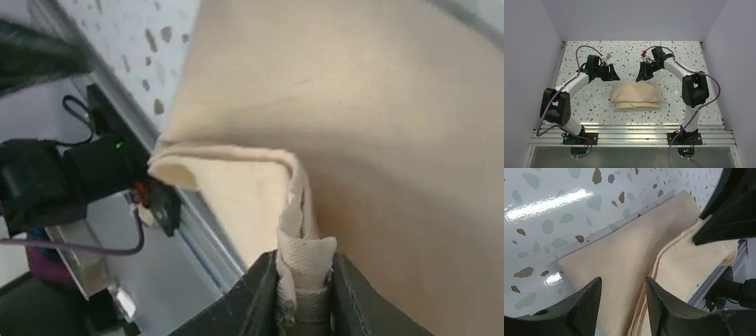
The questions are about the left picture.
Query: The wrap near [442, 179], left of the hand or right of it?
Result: Right
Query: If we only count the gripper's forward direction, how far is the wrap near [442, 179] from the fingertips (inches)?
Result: 1.4 in
